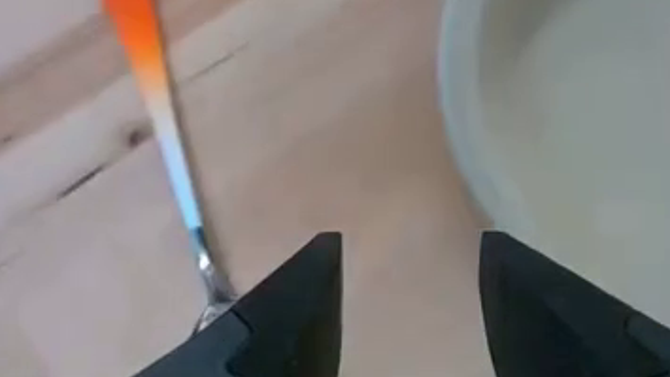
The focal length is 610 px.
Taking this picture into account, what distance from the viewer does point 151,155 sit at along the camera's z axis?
0.618 ft

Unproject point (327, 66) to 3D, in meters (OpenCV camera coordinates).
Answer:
(-0.002, -0.036, 0.180)

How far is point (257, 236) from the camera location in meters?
0.189

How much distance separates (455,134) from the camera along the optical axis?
16.0 centimetres

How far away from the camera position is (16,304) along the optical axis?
19.9 centimetres

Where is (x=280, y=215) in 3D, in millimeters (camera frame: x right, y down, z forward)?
(-16, 8, 187)

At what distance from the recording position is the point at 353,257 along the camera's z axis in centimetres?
18.7

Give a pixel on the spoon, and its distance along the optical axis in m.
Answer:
[157, 114], 0.186 m

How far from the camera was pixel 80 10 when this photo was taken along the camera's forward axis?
18.5 centimetres

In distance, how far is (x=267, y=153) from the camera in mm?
185

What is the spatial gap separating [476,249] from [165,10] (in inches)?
4.63

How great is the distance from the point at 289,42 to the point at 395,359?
0.333ft

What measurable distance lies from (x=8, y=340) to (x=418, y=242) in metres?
0.134

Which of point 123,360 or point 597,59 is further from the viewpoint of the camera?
point 123,360

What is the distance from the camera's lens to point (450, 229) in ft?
0.600

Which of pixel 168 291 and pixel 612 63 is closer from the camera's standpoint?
pixel 612 63

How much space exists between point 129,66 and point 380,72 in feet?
0.248
